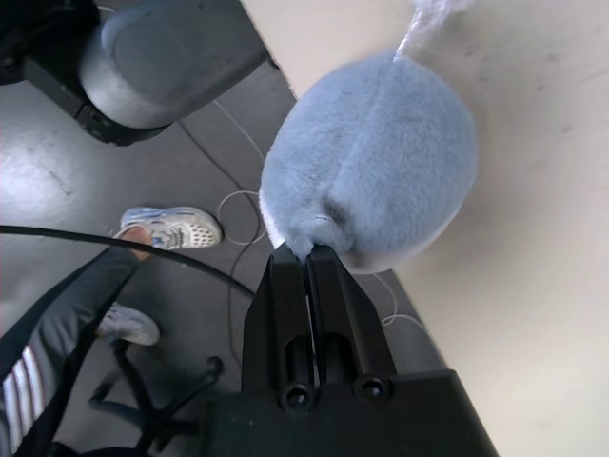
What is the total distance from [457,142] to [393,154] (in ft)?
0.106

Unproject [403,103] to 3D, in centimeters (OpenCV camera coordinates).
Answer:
(4.4, -5.3, 15.8)

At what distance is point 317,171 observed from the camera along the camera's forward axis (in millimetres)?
149

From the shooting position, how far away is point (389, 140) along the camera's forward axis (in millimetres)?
154

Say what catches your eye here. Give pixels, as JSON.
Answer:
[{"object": "dark sleeve", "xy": [67, 313]}]

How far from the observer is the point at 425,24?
6.60 inches

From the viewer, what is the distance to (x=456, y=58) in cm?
17.2

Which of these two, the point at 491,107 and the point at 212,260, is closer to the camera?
the point at 491,107

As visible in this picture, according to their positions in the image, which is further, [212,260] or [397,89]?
[212,260]

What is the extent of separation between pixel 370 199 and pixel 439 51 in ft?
0.270

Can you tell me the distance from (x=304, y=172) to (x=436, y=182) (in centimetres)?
5.7

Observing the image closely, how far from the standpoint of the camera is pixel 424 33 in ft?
0.558

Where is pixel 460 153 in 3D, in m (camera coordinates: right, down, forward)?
(0.071, -0.033, 0.164)

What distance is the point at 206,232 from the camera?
1037 mm

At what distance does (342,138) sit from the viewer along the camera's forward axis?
153 mm

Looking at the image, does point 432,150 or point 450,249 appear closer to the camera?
point 432,150

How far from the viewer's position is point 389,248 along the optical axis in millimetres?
159

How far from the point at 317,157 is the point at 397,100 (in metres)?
0.043
